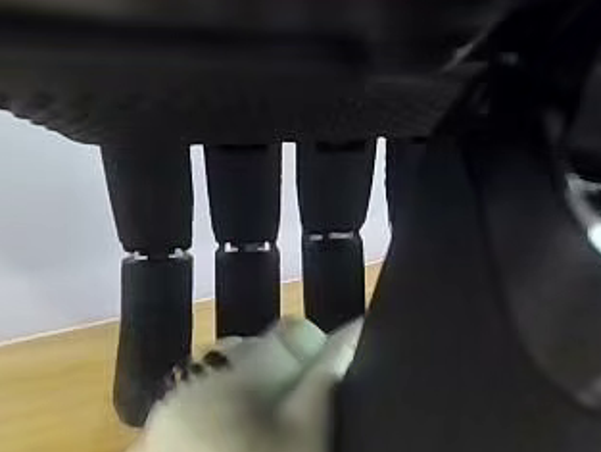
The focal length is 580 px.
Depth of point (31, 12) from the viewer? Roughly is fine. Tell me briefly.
Close to 6 centimeters.

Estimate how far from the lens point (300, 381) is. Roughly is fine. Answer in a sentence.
I'd estimate 9 centimeters.

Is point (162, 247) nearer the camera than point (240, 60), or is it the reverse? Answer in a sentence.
I'd say point (240, 60).

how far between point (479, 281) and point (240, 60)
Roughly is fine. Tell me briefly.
Looks like 3 centimeters.

